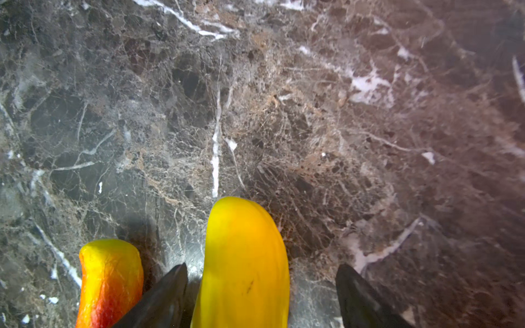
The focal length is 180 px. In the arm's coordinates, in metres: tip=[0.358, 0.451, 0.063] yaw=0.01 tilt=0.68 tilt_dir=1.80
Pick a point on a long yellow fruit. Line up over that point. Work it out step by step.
Long yellow fruit: pixel (244, 250)
Going straight down, the gripper lands at: (258, 273)
Offset right in the image ≈ -0.005 m
Offset up in the image ≈ 0.012 m
Image right, in the arm's axes = (cos(yaw), sin(yaw)) = (cos(0.01), sin(0.01)) = (1.000, 0.010)
Image up, in the arm's axes = (-sin(yaw), cos(yaw)) = (-0.010, 1.000)
Move = offset right × image right + offset up × image up = -0.005 × (1.000, 0.010) + 0.012 × (-0.010, 1.000) = (-0.005, 0.012) m
Goal = tip + move = (0.358, 0.451) + (-0.005, 0.012) = (0.353, 0.463) m
Length of the move = √((-0.005)² + 0.012²) = 0.013 m
Lined up before the move (within 0.02 m)? 0.013 < 0.02, so yes
